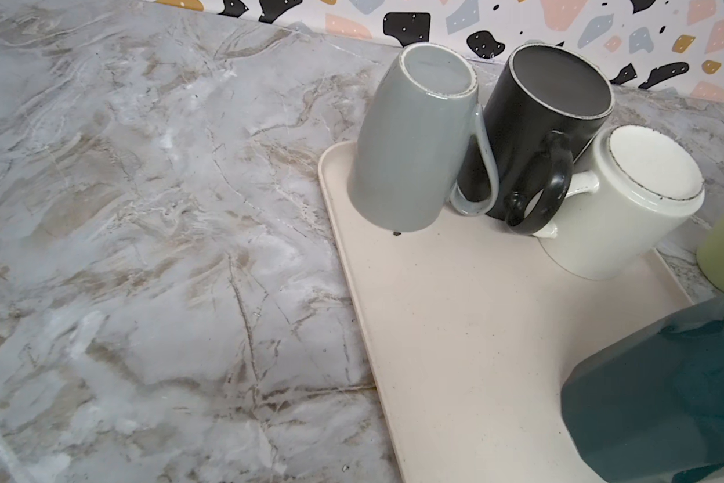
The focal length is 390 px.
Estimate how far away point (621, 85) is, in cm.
51.8
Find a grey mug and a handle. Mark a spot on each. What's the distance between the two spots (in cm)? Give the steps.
Grey mug: at (424, 118), depth ≈ 23.4 cm
Handle: at (467, 208), depth ≈ 31.4 cm
Gap in the image plane ≈ 5.9 cm
Depth gap = 31.4 - 23.4 = 8.0 cm
Straight-line distance = sqrt(gap in the image plane^2 + depth gap^2) = sqrt(5.9^2 + 8.0^2) = 9.9 cm
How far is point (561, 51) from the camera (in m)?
0.284
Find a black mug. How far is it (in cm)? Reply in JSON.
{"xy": [548, 108], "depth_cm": 24.8}
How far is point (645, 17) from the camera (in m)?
0.452
